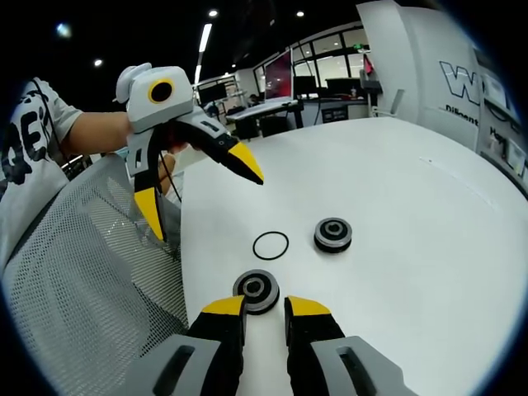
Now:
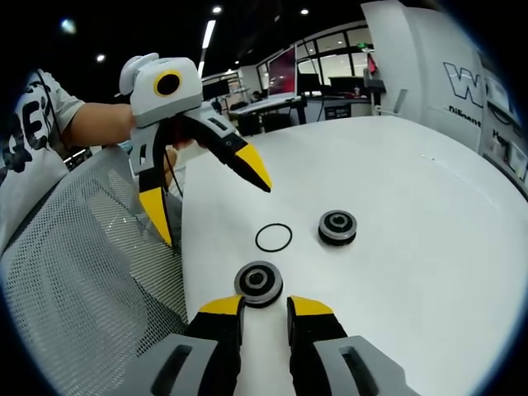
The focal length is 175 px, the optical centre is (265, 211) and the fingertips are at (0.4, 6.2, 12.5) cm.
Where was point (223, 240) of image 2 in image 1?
[221, 246]
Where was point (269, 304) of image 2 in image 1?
[266, 310]
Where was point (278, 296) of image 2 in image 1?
[275, 303]
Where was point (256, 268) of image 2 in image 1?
[253, 276]
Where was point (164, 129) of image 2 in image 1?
[158, 134]
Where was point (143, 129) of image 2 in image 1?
[139, 135]
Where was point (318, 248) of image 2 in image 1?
[314, 256]
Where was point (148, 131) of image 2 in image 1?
[143, 136]
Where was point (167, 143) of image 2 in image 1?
[162, 148]
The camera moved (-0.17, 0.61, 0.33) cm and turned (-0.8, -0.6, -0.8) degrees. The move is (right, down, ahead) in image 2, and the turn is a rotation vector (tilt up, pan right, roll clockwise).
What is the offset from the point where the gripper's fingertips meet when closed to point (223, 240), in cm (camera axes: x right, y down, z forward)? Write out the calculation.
Match in image 1: (221, 246)
Lens distortion: small
With the camera's turn undone = (221, 246) rotated by (0.8, 0.6, 0.8) degrees = (223, 243)
Disparity in y = 243 - 240 = 3 px, too small to triangulate
Depth by eye ≈ 21.3 cm
Right of the camera = (x - centre x) * depth / focal length = (223 - 265) * 21.3 / 175 = -5.1 cm
Down from the camera = (y - centre y) * depth / focal length = (240 - 211) * 21.3 / 175 = 3.5 cm
Offset = (right, down, depth) - fingertips = (-5.1, 3.5, 21.3) - (0.4, 6.2, 12.5) = (-5.5, -2.7, 8.8) cm
Is that point where the fingertips would close? no
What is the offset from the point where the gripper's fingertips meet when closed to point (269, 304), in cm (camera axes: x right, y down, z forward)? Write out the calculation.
Match in image 1: (266, 310)
Lens distortion: too large to triangulate
Depth by eye ≈ 13.5 cm
Right of the camera ≈ 0.4 cm
Down from the camera ≈ 7.9 cm
Offset = (right, down, depth) - fingertips = (0.4, 7.9, 13.5) - (0.4, 6.2, 12.5) = (0.0, 1.7, 1.0) cm
Is that point where the fingertips would close? maybe
